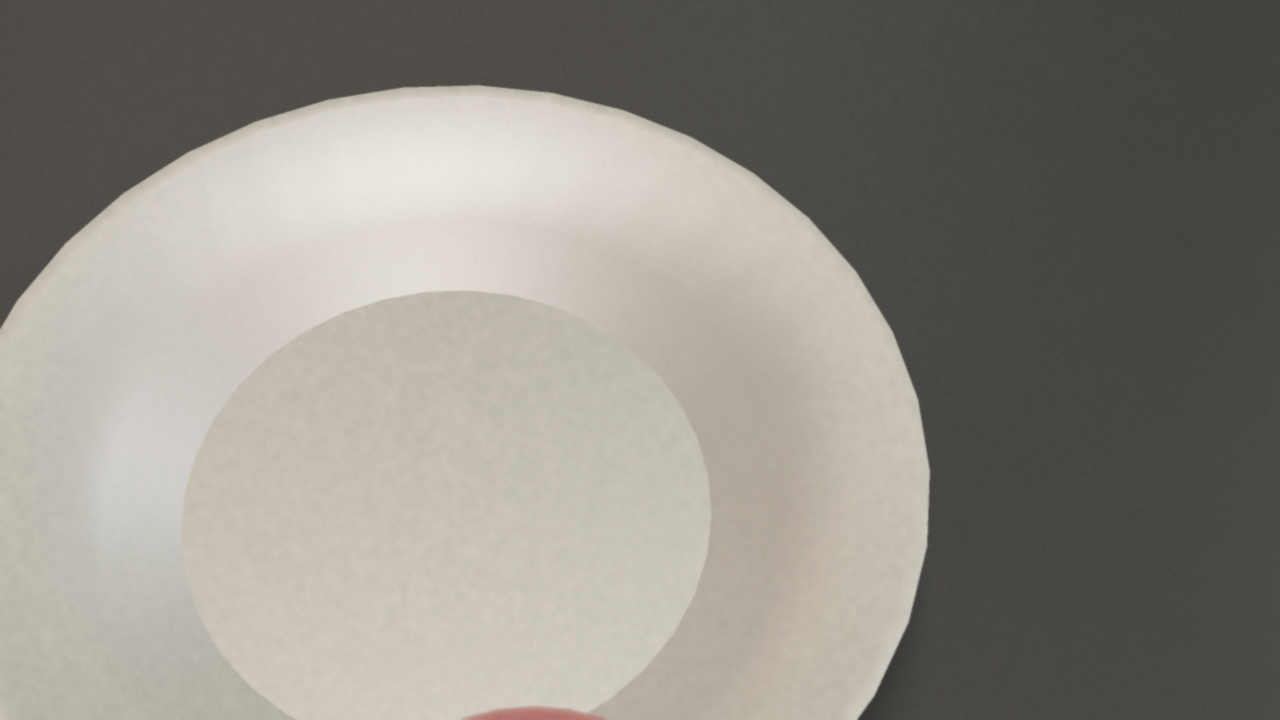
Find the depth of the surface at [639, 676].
Estimated at 33 centimeters.

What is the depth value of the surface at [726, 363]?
36 centimeters from the camera.

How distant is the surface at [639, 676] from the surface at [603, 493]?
Roughly 4 centimeters.

